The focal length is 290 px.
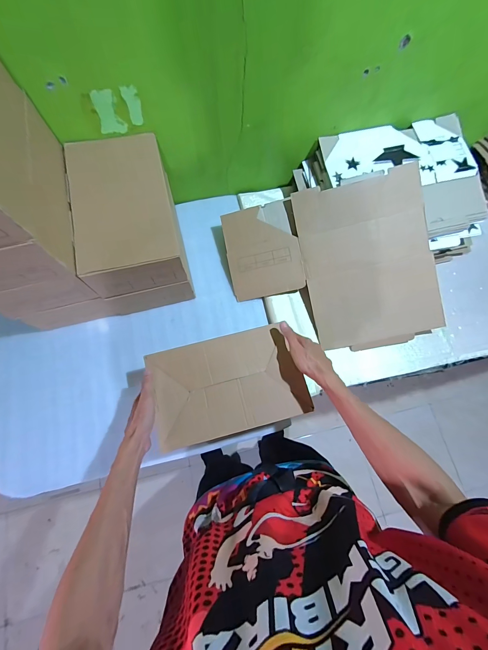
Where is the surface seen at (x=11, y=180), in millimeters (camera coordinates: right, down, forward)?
(-332, -207, 410)

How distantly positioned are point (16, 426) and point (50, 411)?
74 millimetres

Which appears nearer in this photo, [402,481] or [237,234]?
[402,481]

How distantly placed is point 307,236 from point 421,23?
44.3 centimetres

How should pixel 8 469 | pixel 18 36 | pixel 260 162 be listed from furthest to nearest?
pixel 260 162, pixel 8 469, pixel 18 36

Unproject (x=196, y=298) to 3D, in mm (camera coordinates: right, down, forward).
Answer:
(-128, -70, 765)

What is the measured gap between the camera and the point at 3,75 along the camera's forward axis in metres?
0.461

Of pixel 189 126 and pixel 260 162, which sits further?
pixel 260 162

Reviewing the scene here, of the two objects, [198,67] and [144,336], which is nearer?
[198,67]

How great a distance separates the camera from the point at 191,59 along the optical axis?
52.0 centimetres

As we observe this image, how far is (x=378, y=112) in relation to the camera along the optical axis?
715mm

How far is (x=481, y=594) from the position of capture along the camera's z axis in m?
0.220

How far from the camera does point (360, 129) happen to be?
74.6 centimetres

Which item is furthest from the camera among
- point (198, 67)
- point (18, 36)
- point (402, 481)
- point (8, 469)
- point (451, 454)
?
point (451, 454)

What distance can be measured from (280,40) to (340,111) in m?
0.222

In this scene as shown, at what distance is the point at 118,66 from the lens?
1.694ft

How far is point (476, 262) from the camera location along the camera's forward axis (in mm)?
813

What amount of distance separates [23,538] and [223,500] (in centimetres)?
138.7

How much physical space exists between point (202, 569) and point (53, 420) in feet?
1.754

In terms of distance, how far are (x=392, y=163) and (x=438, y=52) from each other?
0.214m

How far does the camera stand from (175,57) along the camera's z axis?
50.6cm

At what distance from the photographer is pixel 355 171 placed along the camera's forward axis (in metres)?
0.727

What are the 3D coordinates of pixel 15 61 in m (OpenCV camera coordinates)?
(-0.373, -0.430, 0.467)
